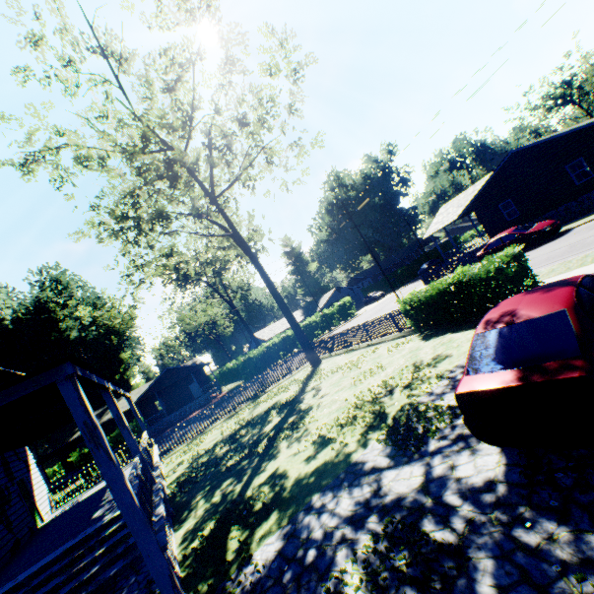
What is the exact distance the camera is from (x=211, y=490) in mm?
9492

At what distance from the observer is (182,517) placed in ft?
28.3

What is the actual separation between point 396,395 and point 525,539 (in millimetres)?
5653

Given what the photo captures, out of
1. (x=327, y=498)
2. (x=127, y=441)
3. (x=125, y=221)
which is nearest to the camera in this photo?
(x=327, y=498)

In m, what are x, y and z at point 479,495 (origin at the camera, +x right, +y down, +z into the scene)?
(2.37, 2.59, 4.08)

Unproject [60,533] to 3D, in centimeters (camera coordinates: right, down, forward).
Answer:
(-762, 763, 988)

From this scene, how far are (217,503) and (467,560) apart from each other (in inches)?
271

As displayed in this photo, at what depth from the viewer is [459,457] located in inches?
197

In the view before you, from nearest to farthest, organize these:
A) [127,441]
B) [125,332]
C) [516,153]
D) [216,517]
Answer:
[216,517]
[127,441]
[516,153]
[125,332]

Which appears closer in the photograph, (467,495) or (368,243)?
(467,495)

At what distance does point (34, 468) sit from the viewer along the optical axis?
50.2 feet

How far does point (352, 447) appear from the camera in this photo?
7.27 m

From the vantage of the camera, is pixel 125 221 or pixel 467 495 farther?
pixel 125 221

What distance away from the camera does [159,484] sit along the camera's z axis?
28.9 feet

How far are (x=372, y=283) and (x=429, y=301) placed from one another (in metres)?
58.6

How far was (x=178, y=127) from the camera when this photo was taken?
16.5 m

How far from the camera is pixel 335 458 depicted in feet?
23.6

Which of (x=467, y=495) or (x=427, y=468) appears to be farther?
(x=427, y=468)

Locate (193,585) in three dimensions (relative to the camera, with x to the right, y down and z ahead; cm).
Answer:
(-183, 511, 543)

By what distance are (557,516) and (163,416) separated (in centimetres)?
4360

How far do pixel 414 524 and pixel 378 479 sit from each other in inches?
55.0

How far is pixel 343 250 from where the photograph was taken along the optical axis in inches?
3135

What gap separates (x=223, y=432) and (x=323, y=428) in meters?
9.16
